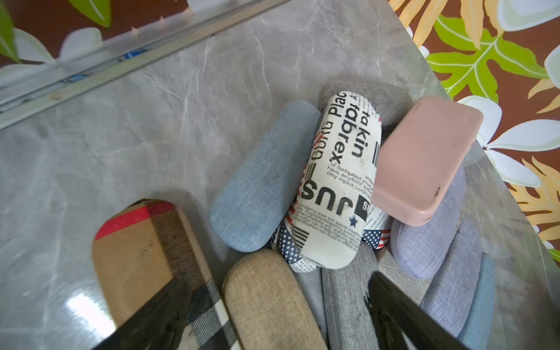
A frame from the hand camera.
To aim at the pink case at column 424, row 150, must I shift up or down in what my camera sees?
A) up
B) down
A

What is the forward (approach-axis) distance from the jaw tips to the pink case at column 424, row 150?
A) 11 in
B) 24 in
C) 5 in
C

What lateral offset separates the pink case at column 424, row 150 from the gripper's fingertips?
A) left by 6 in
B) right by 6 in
B

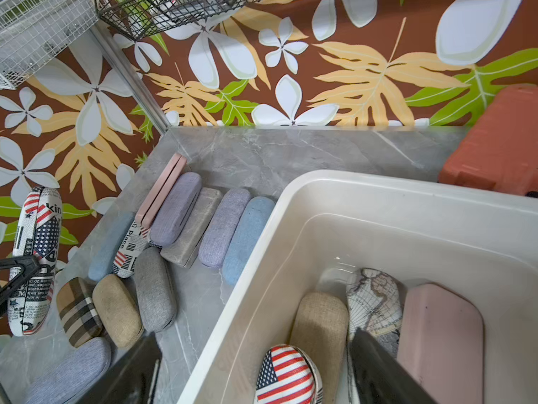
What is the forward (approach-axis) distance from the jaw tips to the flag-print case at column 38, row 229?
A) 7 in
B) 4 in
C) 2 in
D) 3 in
A

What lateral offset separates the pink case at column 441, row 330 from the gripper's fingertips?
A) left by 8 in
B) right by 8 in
B

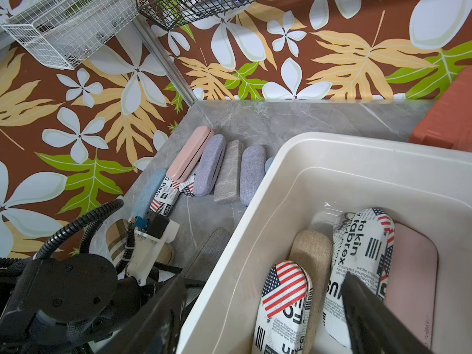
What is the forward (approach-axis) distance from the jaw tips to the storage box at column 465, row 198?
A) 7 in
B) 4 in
B

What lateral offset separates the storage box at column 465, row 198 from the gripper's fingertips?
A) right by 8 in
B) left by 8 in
A

